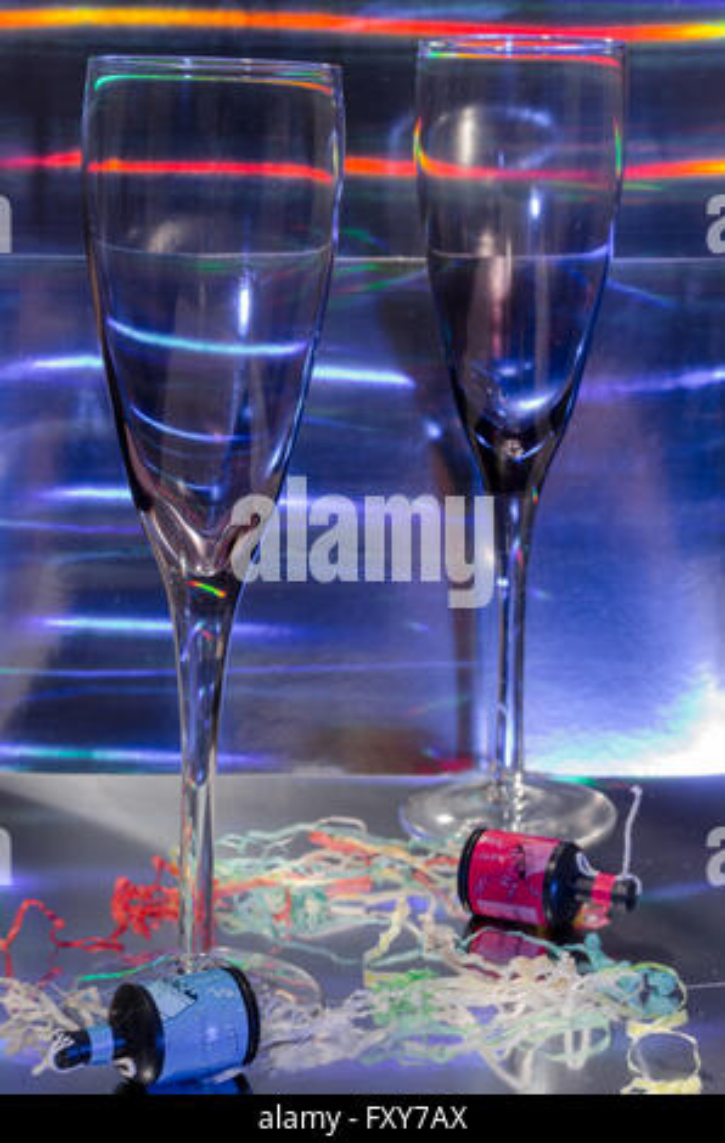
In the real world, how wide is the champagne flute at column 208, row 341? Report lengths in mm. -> ~50 millimetres
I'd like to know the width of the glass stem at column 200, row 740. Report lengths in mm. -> ~8 millimetres
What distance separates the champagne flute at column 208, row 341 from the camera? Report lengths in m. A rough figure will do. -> ~0.62 metres
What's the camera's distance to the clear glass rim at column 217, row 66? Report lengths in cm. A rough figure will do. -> ~61 centimetres
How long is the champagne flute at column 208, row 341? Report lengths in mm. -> ~207 millimetres
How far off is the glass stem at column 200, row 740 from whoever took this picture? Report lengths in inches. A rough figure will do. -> ~26 inches
